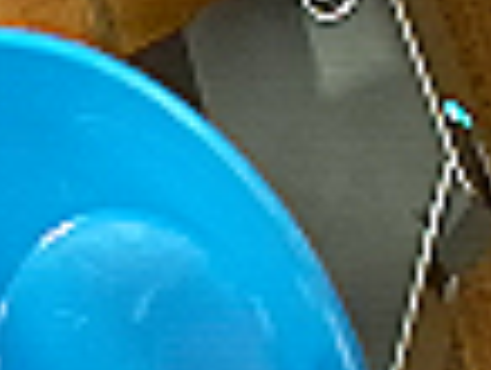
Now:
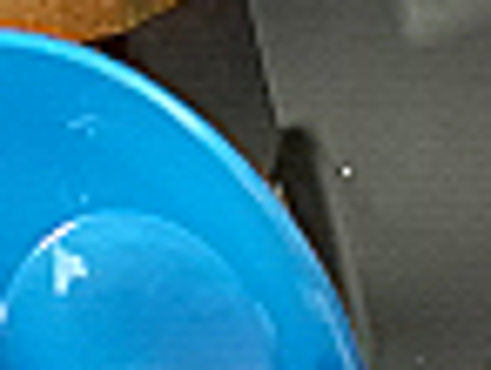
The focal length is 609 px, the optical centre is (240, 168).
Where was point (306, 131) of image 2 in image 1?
hidden
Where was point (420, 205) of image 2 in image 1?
[333, 230]
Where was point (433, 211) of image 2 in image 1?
[344, 235]
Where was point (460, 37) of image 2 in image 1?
[361, 90]
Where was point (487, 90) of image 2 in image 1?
[383, 135]
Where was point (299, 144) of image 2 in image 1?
hidden
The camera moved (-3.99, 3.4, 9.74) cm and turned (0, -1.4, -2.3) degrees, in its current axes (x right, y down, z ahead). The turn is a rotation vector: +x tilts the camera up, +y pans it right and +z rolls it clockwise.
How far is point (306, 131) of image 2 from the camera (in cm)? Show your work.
In image 1: hidden, so can't triangulate
Depth ≈ 52.6 cm
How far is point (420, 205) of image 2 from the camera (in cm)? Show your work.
In image 1: (333, 230)
Lens distortion: small
Corrected for the turn = (333, 230) rotated by (0, 1.4, 2.3) degrees = (346, 234)
Shift in x = 346 − 420 = -74 px
Pixels from centre = 346 − 240 = 106 px
Depth = (focal length × move right − pixels from centre × move ahead) / shift = (609 × (-3.99) − 106 × 9.74) / (-74) = (-2429.91 − 1032.44) / (-74) = -3462.35 / (-74) = 46.8 cm
